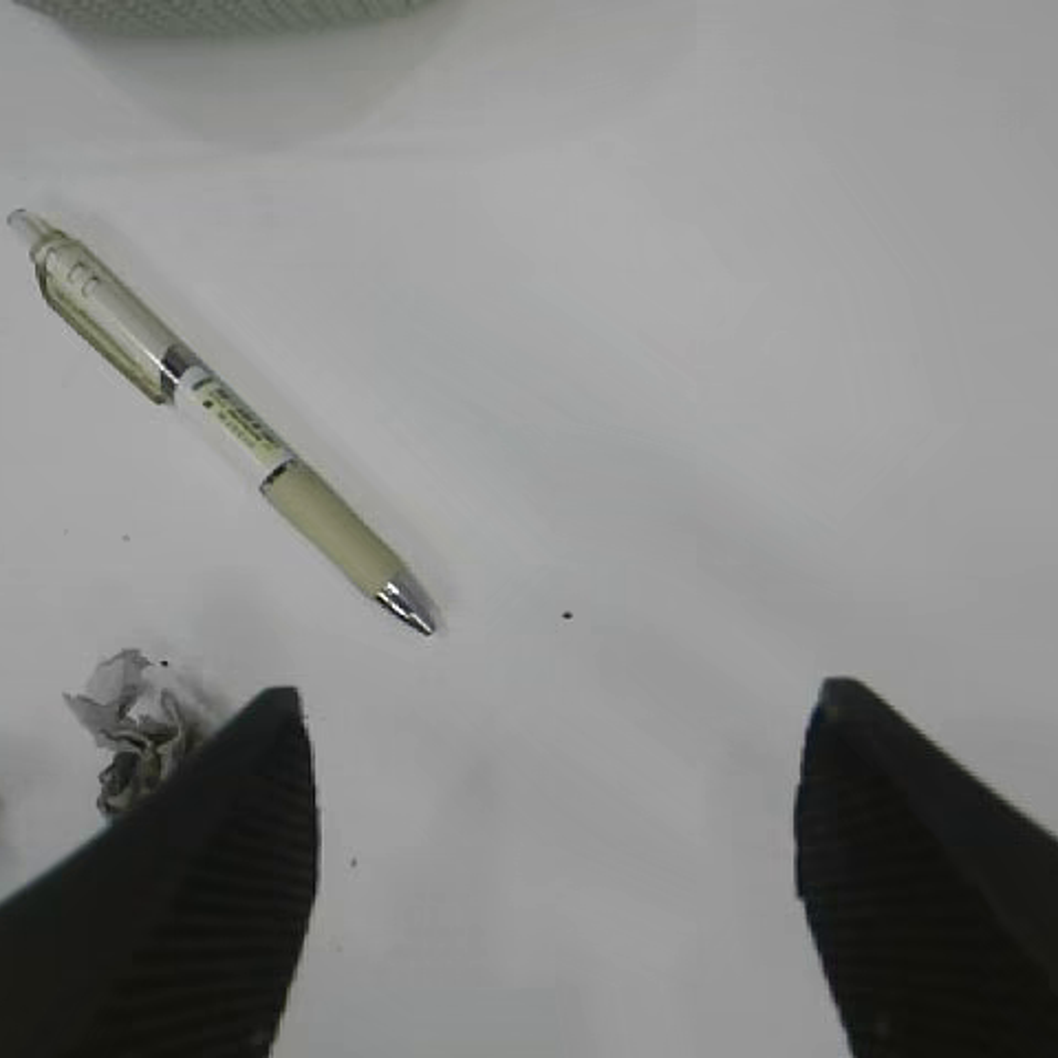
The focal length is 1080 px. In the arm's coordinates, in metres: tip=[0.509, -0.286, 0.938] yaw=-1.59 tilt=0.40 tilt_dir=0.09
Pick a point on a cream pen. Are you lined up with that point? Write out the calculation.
Cream pen: at (214, 422)
Going straight down, the gripper lands at: (567, 573)
Offset right in the picture ≈ -0.086 m
Offset up in the picture ≈ 0.038 m
Picture right, in the arm's axes = (cos(yaw), sin(yaw)) = (cos(-1.59), sin(-1.59)) = (-0.019, -1.000)
Picture up, in the arm's axes = (-sin(yaw), cos(yaw)) = (1.000, -0.019)
Move = offset right · picture right + offset up · picture up = -0.086 · (-0.019, -1.000) + 0.038 · (1.000, -0.019) = (0.040, 0.085) m
Goal = tip + move = (0.509, -0.286) + (0.040, 0.085) = (0.549, -0.201) m
Distance to move = √(0.040² + 0.085²) = 0.094 m
Lined up (within 0.02 m)? 0.094 ≥ 0.02, so no
